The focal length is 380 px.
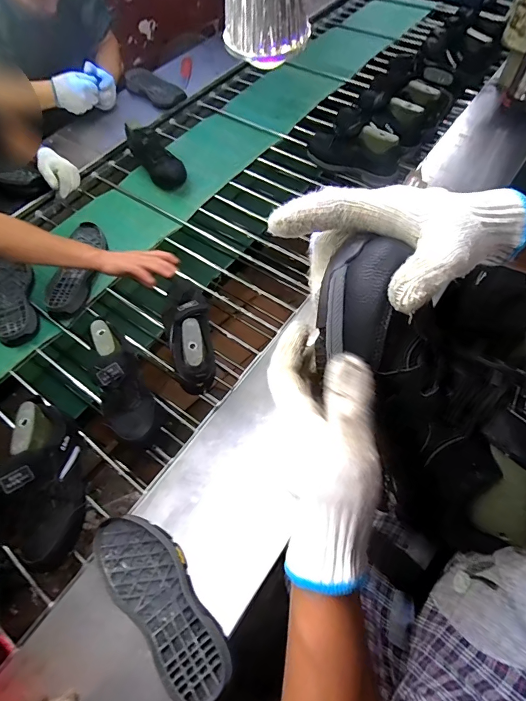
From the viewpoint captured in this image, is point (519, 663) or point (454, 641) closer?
point (519, 663)

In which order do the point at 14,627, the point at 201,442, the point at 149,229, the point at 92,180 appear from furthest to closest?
the point at 92,180 > the point at 149,229 > the point at 14,627 > the point at 201,442

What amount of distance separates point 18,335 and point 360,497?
2.898 ft

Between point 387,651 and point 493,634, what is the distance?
0.144 metres

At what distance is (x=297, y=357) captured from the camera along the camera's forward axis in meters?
0.296

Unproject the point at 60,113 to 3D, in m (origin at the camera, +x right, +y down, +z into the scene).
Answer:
(-0.672, -0.788, 1.269)

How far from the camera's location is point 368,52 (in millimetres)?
1542

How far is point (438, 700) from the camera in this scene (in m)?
0.214

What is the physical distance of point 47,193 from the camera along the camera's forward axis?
43.29 inches

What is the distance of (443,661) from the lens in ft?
0.801

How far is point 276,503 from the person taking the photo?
686 mm

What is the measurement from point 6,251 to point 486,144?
1392 mm

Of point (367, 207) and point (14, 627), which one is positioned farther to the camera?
point (14, 627)

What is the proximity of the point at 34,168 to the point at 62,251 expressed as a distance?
19.59 inches

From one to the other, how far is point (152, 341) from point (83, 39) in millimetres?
1086

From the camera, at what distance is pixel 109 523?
62.0 cm

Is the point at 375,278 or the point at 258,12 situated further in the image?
the point at 375,278

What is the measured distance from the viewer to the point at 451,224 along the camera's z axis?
0.261m

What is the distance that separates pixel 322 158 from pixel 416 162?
288 mm

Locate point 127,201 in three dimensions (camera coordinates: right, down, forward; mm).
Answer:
(-402, -442, 1134)

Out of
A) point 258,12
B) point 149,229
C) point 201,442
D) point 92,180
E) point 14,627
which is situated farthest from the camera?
point 92,180

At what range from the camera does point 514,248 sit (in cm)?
29.5

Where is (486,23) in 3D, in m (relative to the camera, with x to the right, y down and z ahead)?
(0.805, -1.176, 1.374)
